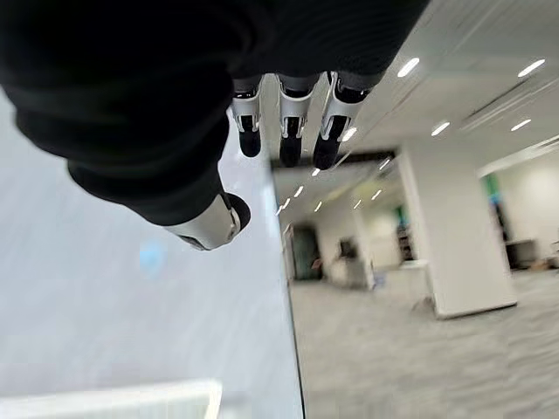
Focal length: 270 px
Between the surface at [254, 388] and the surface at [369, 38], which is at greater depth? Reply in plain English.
My answer is the surface at [254, 388].

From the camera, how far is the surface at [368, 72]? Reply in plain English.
The depth is 8.7cm.

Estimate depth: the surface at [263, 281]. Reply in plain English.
Around 66.8cm.

